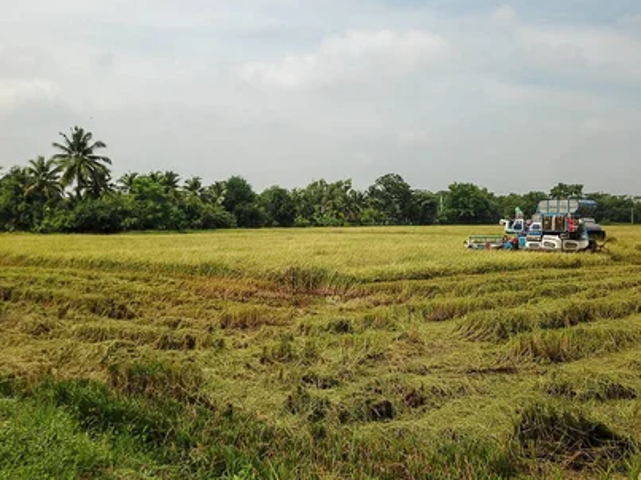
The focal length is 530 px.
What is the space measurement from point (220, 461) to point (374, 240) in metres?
21.1

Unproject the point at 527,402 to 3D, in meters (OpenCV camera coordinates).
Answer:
(2.14, 1.70, 5.62)

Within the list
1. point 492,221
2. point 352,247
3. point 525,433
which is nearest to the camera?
point 525,433

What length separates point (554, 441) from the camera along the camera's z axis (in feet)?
16.0

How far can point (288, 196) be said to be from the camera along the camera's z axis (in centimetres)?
5454

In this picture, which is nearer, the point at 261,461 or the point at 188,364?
the point at 261,461

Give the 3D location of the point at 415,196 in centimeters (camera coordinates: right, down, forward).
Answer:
(1151, -530, 6544)

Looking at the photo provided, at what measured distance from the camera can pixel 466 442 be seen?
4.67 meters

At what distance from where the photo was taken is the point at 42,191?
38673 mm

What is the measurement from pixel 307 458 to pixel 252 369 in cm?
267

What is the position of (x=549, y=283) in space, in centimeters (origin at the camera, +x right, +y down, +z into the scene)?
(552, 107, 1318)

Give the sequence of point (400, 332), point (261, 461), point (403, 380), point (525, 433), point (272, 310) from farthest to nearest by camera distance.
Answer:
1. point (272, 310)
2. point (400, 332)
3. point (403, 380)
4. point (525, 433)
5. point (261, 461)

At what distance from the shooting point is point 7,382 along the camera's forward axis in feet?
18.6

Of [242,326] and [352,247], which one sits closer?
[242,326]

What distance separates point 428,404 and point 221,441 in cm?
230

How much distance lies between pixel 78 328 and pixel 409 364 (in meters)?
5.26

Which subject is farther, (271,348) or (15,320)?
(15,320)

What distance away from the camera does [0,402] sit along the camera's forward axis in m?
4.76

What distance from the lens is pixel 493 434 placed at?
193 inches

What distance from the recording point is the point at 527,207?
6772 cm

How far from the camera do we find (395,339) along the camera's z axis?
824 centimetres

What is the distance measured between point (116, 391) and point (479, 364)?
452cm

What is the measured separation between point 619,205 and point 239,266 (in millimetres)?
63617
